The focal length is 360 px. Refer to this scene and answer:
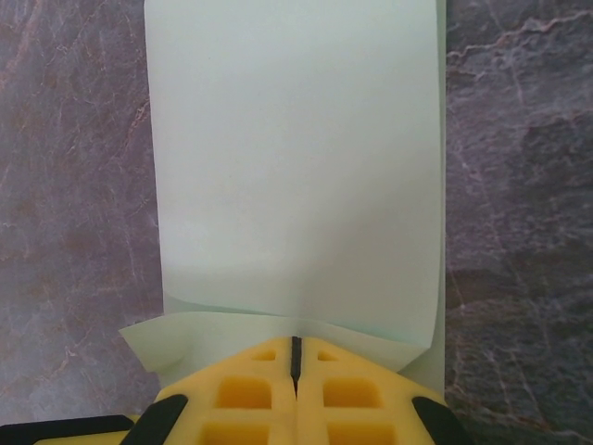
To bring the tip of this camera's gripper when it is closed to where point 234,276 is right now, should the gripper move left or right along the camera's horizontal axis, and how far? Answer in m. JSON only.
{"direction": "left", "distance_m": 0.020}

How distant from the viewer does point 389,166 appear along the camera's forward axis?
0.253ft

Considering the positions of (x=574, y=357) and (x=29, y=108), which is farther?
(x=29, y=108)

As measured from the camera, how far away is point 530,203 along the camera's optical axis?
0.208 feet

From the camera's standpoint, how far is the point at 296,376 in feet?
0.231

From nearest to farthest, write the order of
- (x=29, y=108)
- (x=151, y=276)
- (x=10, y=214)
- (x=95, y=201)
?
(x=151, y=276), (x=95, y=201), (x=29, y=108), (x=10, y=214)

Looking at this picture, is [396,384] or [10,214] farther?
[10,214]

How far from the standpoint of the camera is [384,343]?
81mm

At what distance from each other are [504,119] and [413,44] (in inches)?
0.92

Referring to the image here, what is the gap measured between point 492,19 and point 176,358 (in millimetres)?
134

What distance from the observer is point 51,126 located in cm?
17.7

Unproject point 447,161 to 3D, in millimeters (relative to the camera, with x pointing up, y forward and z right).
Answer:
(11, 71, 29)

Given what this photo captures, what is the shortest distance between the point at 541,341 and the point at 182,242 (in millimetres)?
103

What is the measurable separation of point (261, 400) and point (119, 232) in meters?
0.104

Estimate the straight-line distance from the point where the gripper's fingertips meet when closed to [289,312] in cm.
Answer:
1.1

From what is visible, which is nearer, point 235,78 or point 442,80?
point 442,80

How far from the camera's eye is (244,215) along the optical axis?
104 mm

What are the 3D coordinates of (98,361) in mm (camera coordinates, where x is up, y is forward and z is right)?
(-66, 168, -94)

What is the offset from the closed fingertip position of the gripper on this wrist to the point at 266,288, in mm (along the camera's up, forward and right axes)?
(16, 8, -10)

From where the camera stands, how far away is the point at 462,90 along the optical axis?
0.223 ft

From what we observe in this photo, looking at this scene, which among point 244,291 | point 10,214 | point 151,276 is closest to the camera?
point 244,291

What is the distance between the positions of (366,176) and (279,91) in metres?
0.033

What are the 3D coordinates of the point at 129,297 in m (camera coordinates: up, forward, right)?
(-0.032, 0.146, -0.069)

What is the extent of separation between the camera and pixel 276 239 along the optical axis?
0.320 feet

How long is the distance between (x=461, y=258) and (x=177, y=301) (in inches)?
3.77

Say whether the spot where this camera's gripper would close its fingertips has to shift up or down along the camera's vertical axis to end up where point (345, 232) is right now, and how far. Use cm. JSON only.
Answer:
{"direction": "up", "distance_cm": 3.2}

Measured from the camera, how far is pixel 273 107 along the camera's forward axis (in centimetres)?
9.4
